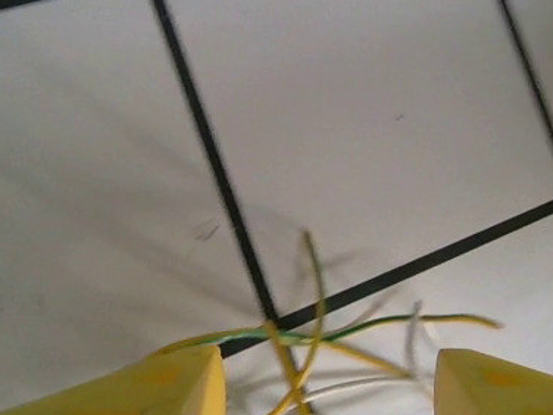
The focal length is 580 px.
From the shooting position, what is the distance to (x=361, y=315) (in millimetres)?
159

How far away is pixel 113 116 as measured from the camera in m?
0.149

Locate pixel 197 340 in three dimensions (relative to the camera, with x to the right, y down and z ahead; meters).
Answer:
(-0.019, 0.033, 0.150)

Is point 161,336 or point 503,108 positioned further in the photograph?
point 503,108

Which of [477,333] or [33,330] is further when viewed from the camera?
[477,333]

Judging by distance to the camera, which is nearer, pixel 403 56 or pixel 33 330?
pixel 33 330

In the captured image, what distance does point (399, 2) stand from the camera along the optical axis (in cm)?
16.4

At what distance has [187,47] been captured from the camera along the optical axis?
0.153 metres

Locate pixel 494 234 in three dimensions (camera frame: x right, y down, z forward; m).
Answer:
(0.064, 0.008, 0.167)

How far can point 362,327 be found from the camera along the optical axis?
158 millimetres

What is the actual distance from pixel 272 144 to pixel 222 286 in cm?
3.9

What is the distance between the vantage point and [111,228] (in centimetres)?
14.8

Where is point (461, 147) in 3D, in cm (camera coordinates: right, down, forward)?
(5.4, -1.7, 16.6)

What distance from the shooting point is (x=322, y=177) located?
0.519ft

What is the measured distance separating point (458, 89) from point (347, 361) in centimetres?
8.4

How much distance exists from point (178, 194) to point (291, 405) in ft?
0.202

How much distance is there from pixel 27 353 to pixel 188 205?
0.051 meters

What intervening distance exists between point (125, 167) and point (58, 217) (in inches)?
0.78

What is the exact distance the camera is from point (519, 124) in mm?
170

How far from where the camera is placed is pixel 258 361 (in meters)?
0.153

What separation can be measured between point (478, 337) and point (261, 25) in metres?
0.107
